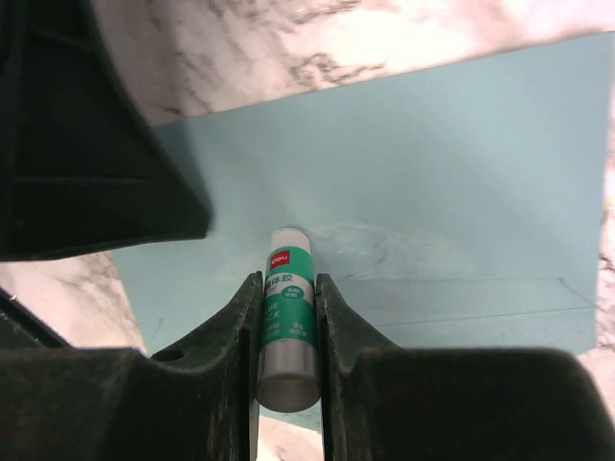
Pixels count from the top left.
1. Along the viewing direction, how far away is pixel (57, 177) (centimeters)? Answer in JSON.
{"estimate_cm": 11.2}
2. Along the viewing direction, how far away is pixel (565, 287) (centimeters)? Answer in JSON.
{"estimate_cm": 16.4}
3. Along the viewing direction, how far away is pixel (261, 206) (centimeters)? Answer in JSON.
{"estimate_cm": 16.8}
